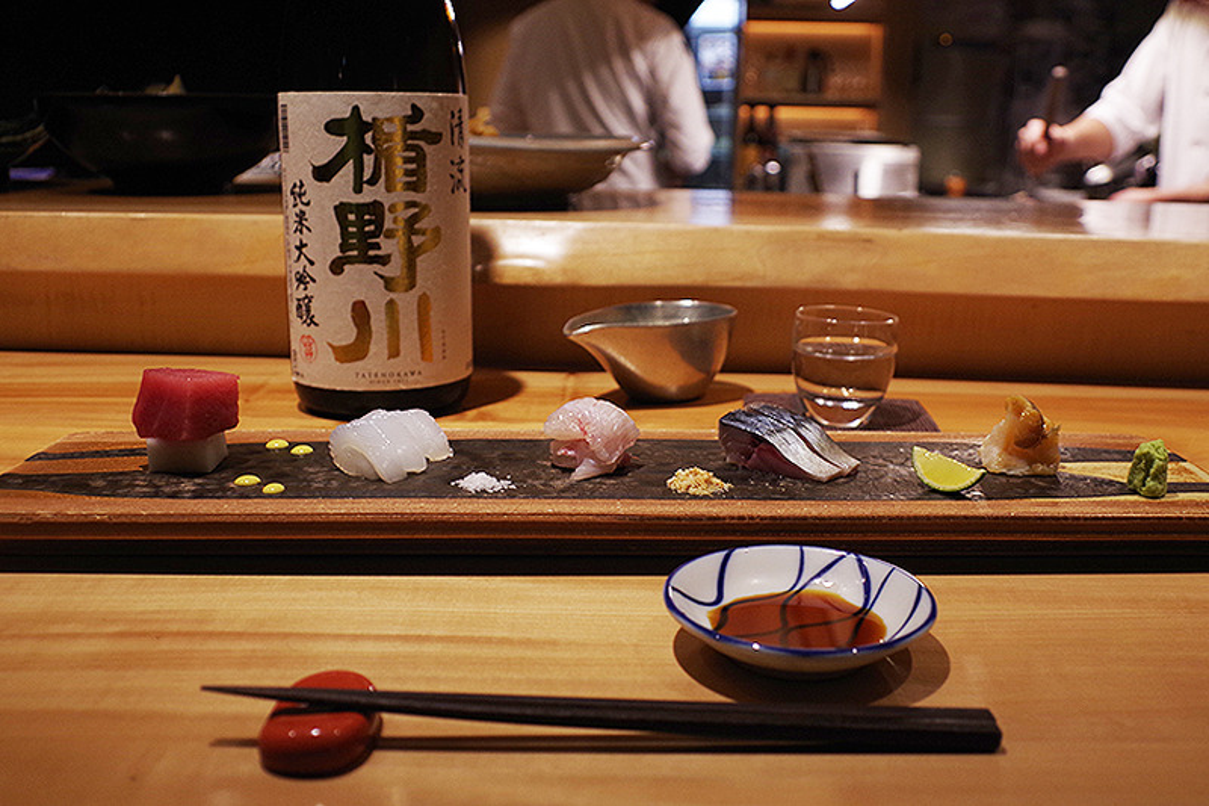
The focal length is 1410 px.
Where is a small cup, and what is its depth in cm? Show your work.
Location: (844, 362)
Edge pixels: (837, 427), (848, 306)
Span in the image = √((848 − 837)² + (427 − 306)²) = 121 px
True span ≈ 5.7 cm
Distance = focal length × true span ÷ span in the image = 1410 × 5.7 ÷ 121 = 66.4 cm
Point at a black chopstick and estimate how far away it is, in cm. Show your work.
Location: (680, 716)
Edge pixels: (209, 685), (1001, 734)
Span in the image = √((1001 − 209)² + (734 − 685)²) = 794 px
True span ≈ 22.7 cm
Distance = focal length × true span ÷ span in the image = 1410 × 22.7 ÷ 794 = 40.3 cm
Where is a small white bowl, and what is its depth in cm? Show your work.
Location: (794, 576)
Edge pixels: (664, 592), (933, 610)
Span in the image = √((933 − 664)² + (610 − 592)²) = 270 px
True span ≈ 8.9 cm
Distance = focal length × true span ÷ span in the image = 1410 × 8.9 ÷ 270 = 46.5 cm
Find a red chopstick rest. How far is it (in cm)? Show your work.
Location: (319, 732)
Edge pixels: (260, 759), (375, 713)
Span in the image = √((375 − 260)² + (759 − 713)²) = 124 px
True span ≈ 3.5 cm
Distance = focal length × true span ÷ span in the image = 1410 × 3.5 ÷ 124 = 39.8 cm
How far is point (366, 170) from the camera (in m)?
0.602
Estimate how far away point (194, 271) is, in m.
0.750
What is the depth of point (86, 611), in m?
0.478
